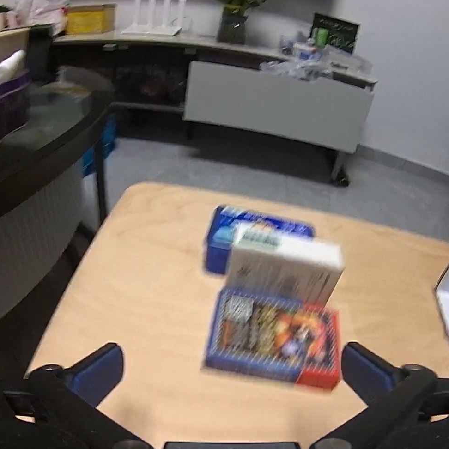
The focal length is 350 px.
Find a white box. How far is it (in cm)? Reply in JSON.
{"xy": [283, 266], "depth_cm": 22.6}
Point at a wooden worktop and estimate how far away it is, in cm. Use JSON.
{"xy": [152, 276], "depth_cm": 26.6}
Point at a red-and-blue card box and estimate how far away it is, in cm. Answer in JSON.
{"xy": [274, 345], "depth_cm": 21.3}
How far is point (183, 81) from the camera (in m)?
1.093
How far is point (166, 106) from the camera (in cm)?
114.8
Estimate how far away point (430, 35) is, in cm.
107.1
